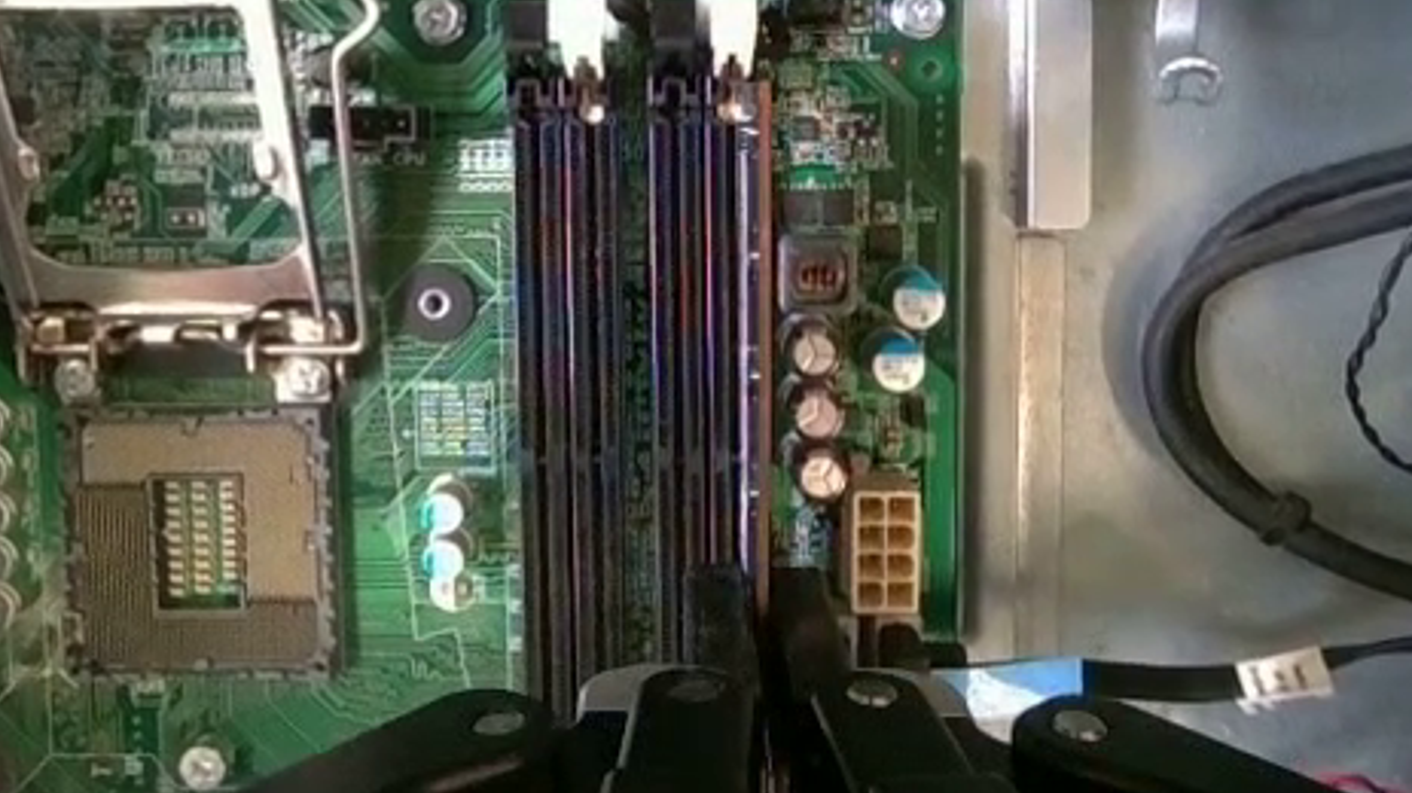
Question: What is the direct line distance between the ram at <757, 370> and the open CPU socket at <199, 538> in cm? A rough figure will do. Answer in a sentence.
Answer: Measured in 3D, the distance from the ram at <757, 370> to the open CPU socket at <199, 538> is 9 cm.

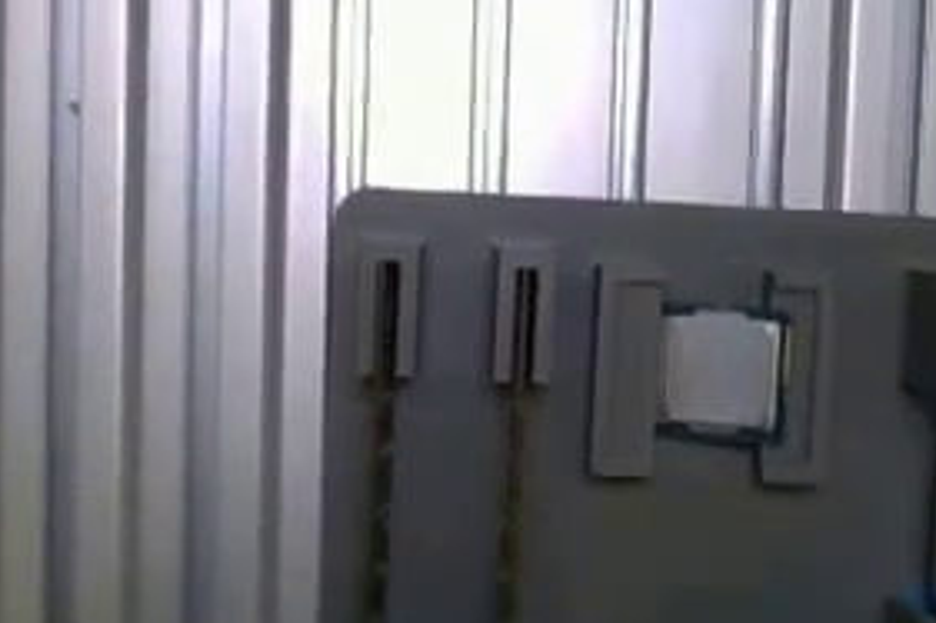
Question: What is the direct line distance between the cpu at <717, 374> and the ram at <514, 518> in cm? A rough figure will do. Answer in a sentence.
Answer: Measured in 3D, the distance from the cpu at <717, 374> to the ram at <514, 518> is 7 cm.

